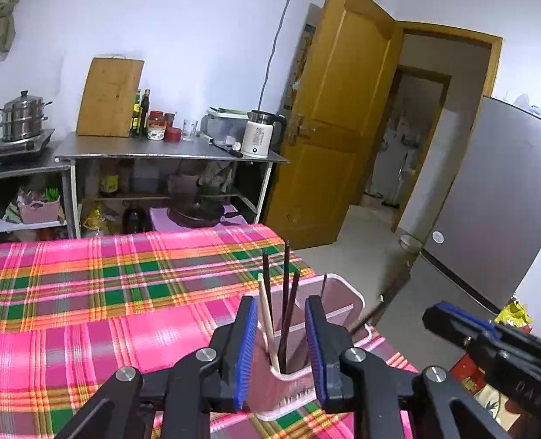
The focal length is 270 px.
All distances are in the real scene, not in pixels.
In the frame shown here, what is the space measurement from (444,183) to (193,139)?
2.505 metres

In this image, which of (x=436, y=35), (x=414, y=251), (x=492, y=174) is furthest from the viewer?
(x=414, y=251)

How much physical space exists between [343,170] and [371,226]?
1.275 metres

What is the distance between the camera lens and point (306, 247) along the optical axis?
83.46 inches

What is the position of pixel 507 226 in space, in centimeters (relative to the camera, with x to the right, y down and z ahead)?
(91.4, 0.9, 73.1)

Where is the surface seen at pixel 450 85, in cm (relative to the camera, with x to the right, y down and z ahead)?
(193.9, -152.1, 217.6)

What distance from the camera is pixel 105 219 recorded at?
1357mm

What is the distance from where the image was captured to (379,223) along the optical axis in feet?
10.243

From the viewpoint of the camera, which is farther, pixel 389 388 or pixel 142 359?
pixel 142 359

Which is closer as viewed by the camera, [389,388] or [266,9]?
[389,388]

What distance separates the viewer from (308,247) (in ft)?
7.013

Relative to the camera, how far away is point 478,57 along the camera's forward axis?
179.9 cm

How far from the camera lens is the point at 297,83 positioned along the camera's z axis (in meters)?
1.451

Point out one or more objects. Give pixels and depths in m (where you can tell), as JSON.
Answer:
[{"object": "pink utensil holder", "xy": [332, 295], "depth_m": 0.351}, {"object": "pink-green plaid table", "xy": [68, 321], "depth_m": 0.300}, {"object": "wooden door", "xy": [342, 117], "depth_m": 1.651}, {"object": "grey fridge", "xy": [504, 200], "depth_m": 0.741}, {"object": "kettle", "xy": [258, 134], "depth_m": 1.305}, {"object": "steamer pot", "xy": [23, 117]}]

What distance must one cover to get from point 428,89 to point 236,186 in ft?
9.003

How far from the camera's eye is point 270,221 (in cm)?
174.4

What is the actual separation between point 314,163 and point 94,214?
140.7 cm

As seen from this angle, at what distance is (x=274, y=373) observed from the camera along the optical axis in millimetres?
227
